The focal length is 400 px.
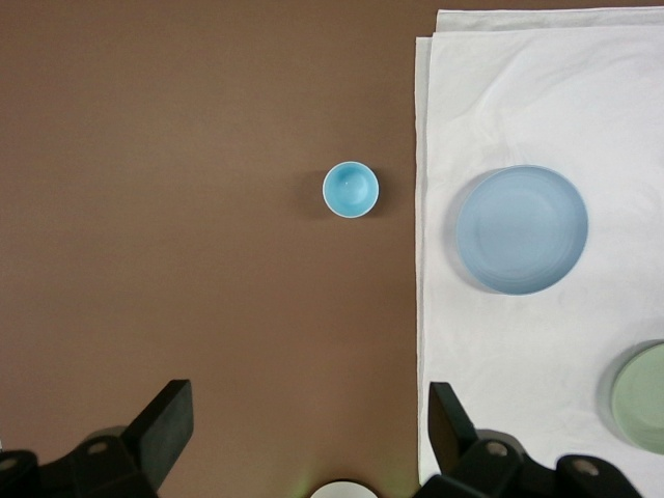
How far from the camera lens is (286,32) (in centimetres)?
59.5

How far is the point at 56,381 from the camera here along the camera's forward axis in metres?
0.714

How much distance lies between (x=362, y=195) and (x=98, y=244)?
447 millimetres

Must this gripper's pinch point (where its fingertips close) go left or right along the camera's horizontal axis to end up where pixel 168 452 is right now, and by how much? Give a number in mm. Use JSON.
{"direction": "left", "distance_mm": 44}

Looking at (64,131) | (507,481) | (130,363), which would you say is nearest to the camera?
(507,481)

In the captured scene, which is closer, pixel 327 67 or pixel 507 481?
pixel 507 481

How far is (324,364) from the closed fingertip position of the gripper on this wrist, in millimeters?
533

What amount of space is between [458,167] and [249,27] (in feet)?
1.238

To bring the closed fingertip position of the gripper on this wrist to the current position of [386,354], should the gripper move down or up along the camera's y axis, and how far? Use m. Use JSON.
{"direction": "down", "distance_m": 0.106}

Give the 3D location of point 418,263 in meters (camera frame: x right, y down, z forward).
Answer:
(0.133, 0.015, 0.643)

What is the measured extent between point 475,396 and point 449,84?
504mm

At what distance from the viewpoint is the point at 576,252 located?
0.609 meters

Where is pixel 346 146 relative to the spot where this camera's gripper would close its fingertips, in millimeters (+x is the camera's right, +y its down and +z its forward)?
(27, -227, 456)

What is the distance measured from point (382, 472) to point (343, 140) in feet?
1.887

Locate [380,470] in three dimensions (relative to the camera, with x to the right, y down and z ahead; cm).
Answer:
(8.0, 38.6, 71.1)

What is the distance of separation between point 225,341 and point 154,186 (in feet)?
0.926

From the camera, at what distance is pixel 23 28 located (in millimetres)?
614

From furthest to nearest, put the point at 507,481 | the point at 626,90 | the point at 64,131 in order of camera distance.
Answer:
the point at 64,131, the point at 626,90, the point at 507,481

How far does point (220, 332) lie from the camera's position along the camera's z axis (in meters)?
0.682

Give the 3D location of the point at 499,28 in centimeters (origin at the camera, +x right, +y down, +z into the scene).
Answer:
(23.8, -32.6, 57.7)

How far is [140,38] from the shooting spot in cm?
60.7

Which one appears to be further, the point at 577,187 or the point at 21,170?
the point at 21,170

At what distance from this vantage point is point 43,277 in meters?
0.683

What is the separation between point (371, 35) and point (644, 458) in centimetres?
82.1

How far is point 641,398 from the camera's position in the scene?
25.61 inches

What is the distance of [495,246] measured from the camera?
0.624m
